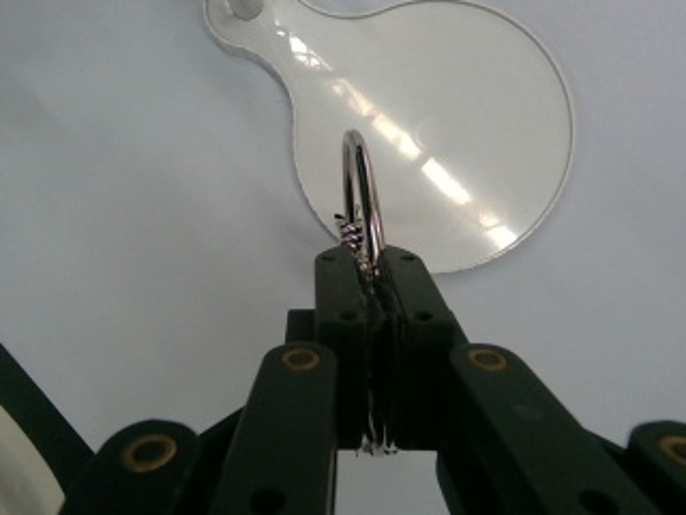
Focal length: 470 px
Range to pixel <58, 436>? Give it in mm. 395mm.
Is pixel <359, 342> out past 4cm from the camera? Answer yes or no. yes
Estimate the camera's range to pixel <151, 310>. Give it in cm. Approximately 31.5cm.
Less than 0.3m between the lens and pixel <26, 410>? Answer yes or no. no
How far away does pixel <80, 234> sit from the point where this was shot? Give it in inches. Roughly 12.6in.
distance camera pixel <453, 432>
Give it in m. Pixel <453, 432> sits about 0.074m away.
